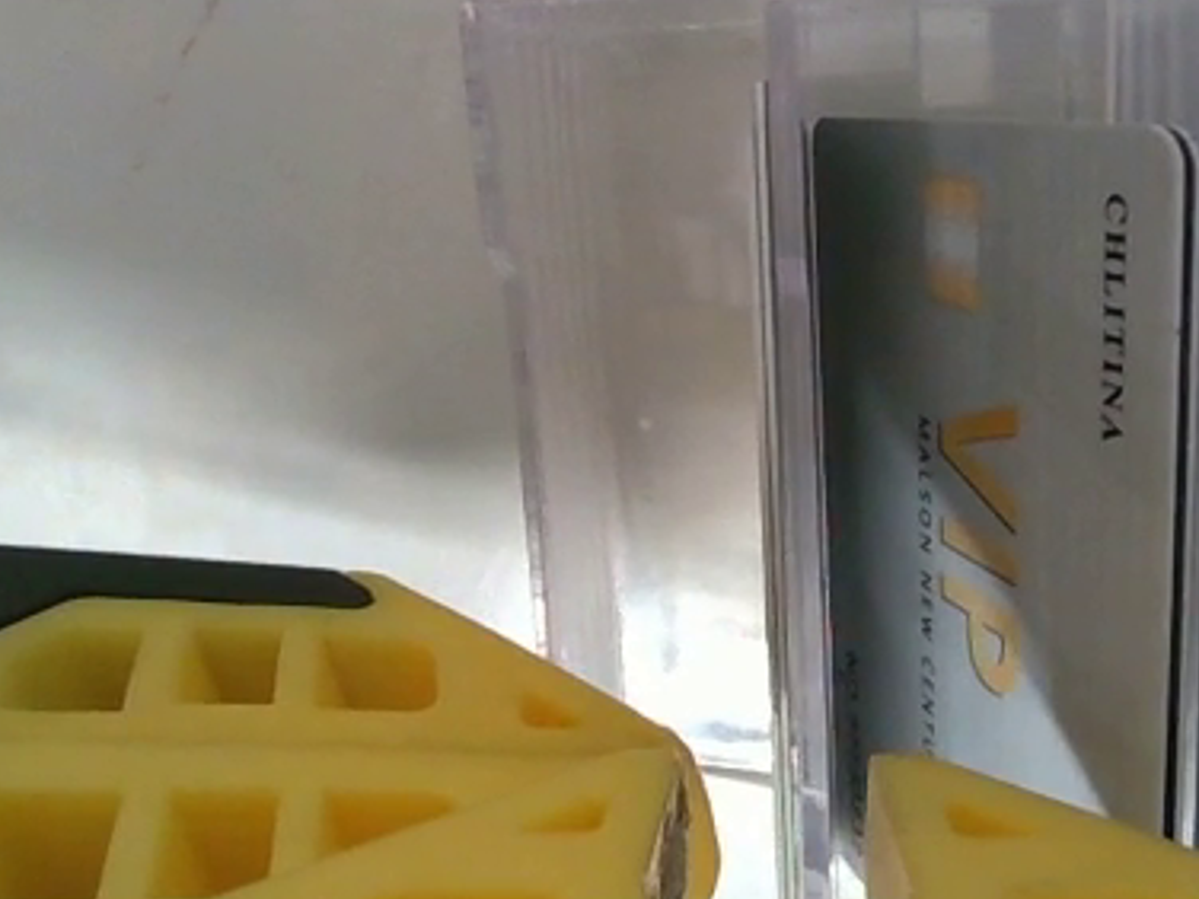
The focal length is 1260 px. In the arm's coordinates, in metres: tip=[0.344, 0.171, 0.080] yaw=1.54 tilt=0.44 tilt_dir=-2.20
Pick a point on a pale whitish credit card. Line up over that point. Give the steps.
Pale whitish credit card: pixel (1002, 263)
Spot straight below the gripper: (928, 590)
Gap right in the picture ~ 0.007 m
Gap up in the picture ~ 0.036 m
Picture right, in the arm's axes = (cos(yaw), sin(yaw)) = (cos(1.54), sin(1.54)) = (0.031, 1.000)
Picture up, in the arm's axes = (-sin(yaw), cos(yaw)) = (-1.000, 0.031)
Move = gap right * picture right + gap up * picture up = 0.007 * (0.031, 1.000) + 0.036 * (-1.000, 0.031) = (-0.036, 0.008) m
New position = tip + move = (0.344, 0.171) + (-0.036, 0.008) = (0.308, 0.179) m
Distance to move = sqrt((-0.036)**2 + 0.008**2) = 0.037 m
Lined up already (within 0.02 m)? 0.037 >= 0.02, so no
